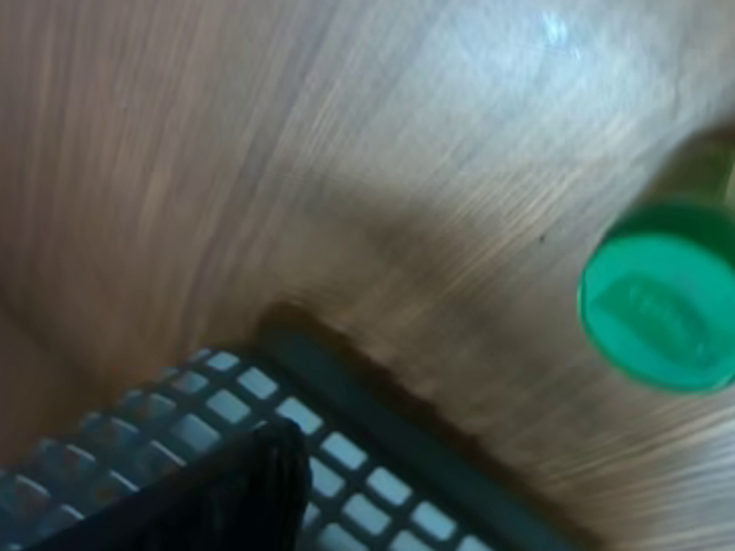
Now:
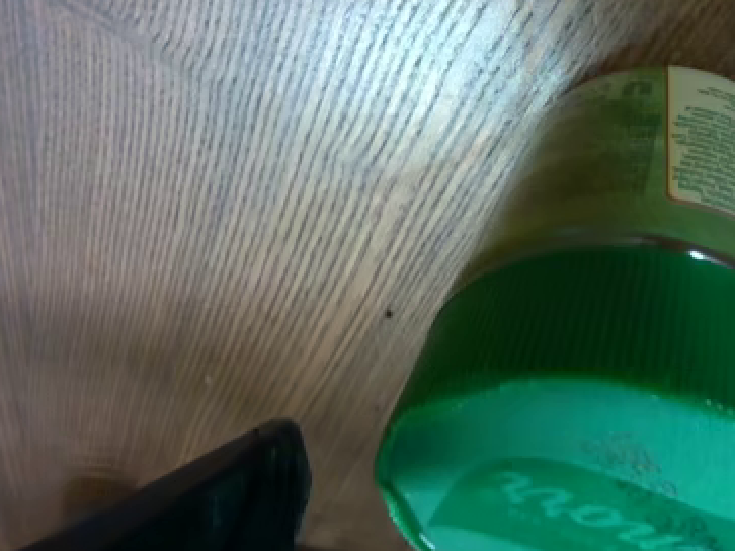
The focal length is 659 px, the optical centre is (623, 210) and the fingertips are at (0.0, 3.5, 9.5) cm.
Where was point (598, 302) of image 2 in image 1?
[691, 224]
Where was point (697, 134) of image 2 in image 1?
out of view
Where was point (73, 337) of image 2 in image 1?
[341, 205]
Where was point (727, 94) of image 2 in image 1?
out of view
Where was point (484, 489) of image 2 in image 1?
[622, 288]
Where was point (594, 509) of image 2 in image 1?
[661, 310]
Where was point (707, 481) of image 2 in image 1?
[714, 303]
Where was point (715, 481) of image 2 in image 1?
[717, 304]
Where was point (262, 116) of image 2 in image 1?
[522, 113]
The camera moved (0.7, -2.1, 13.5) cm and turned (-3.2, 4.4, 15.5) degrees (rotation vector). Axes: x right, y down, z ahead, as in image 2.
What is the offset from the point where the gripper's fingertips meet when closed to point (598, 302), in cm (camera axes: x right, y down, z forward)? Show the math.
Match in image 1: (691, 224)
Lens distortion: small
With the camera's turn undone = (691, 224) rotated by (3.2, -4.4, -15.5) degrees = (637, 176)
Shift in y = 176 - 302 = -126 px
Pixels from centre = 176 - 210 = -34 px
Depth = (focal length × move down - pixels from centre × move ahead) / shift = (659 × (-2.1) - (-34) × 13.5) / (-126) = (-1383.9 - (-459)) / (-126) = -924.9 / (-126) = 7.3 cm
Right of the camera = (x - centre x) × depth / focal length = (598 - 623) × 7.3 / 659 = -0.3 cm
Down from the camera = (y - centre y) × depth / focal length = (302 - 210) × 7.3 / 659 = 1.0 cm
From the fingertips = (right, down, depth) - fingertips = (-0.3, 1.0, 7.3) - (0.0, 3.5, 9.5) = (-0.3, -2.5, -2.2) cm
Would the fingertips close on that exact spot? no
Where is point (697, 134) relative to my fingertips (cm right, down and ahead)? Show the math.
Match in image 1: out of view, so can't triangulate
Estimated depth ≈ 10.7 cm
Right of the camera = (x - centre x) × depth / focal length = (697 - 623) × 10.7 / 659 = 1.2 cm
Down from the camera = (y - centre y) × depth / focal length = (134 - 210) × 10.7 / 659 = -1.2 cm
From the fingertips = (right, down, depth) - fingertips = (1.2, -1.2, 10.7) - (0.0, 3.5, 9.5) = (1.2, -4.7, 1.2) cm
Would the fingertips close on that exact spot? no
